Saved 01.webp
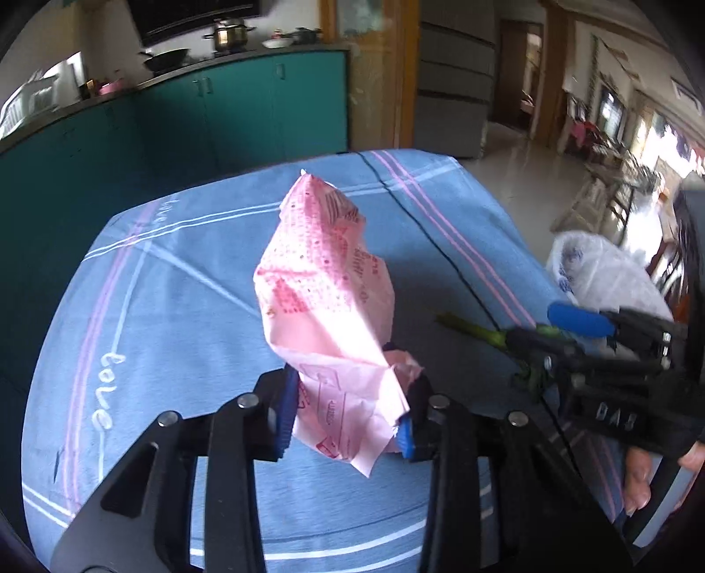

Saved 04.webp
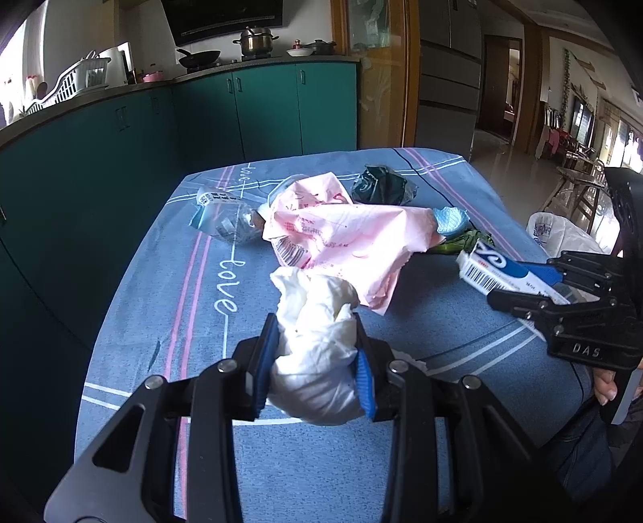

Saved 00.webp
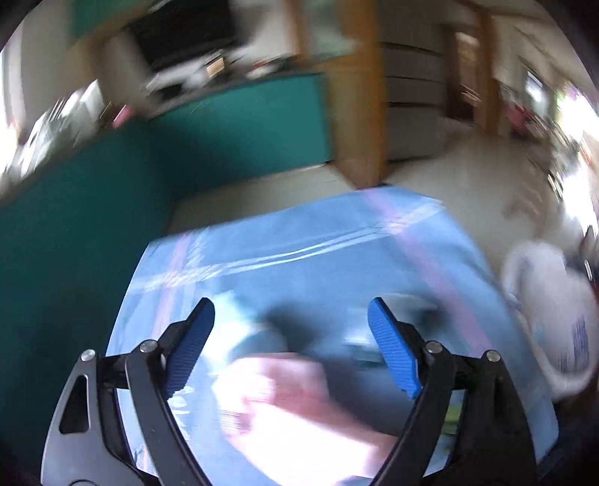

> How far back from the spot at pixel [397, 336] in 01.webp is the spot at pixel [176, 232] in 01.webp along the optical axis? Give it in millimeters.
About 94 millimeters further away.
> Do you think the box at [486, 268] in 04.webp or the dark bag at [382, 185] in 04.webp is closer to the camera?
That would be the box.
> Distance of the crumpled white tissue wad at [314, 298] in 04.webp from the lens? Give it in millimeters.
I'd say 112 millimeters.
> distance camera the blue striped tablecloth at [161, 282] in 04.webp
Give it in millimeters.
Somewhere near 216 millimeters.
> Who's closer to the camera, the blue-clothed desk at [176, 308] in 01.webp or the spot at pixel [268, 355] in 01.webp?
The spot at pixel [268, 355] in 01.webp, by the look of it.
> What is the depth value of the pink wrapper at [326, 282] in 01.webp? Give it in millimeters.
I'd estimate 85 millimeters.
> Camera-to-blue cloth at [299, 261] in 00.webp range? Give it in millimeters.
The camera is 306 millimeters from the blue cloth at [299, 261] in 00.webp.
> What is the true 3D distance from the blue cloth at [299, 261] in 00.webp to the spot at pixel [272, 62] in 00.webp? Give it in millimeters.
The distance is about 1724 millimeters.
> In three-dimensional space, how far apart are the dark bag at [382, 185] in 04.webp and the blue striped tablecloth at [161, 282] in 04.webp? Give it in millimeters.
I'd say 234 millimeters.
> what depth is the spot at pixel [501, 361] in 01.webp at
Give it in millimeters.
The camera is 150 millimeters from the spot at pixel [501, 361] in 01.webp.
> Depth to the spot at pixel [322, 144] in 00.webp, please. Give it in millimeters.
It's 1661 millimeters away.
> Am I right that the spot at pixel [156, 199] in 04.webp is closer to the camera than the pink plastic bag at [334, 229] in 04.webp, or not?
no
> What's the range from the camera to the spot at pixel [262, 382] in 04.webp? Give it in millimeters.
The spot at pixel [262, 382] in 04.webp sits about 76 millimeters away.
